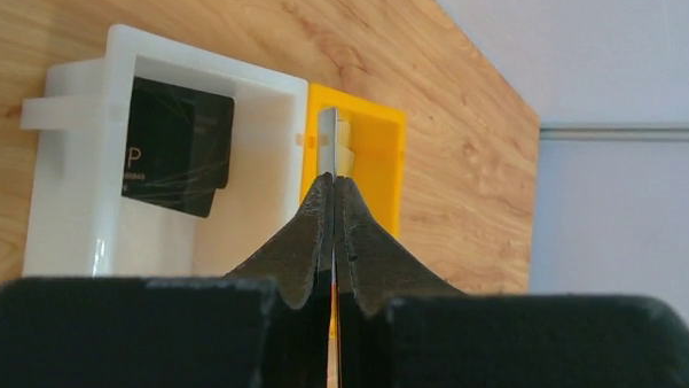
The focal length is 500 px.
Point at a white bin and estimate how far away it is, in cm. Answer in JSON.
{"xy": [99, 233], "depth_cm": 18.6}
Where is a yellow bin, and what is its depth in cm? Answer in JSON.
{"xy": [375, 121], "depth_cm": 36.3}
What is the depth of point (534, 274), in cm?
97.9
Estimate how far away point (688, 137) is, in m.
0.90
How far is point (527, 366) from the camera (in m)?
0.03
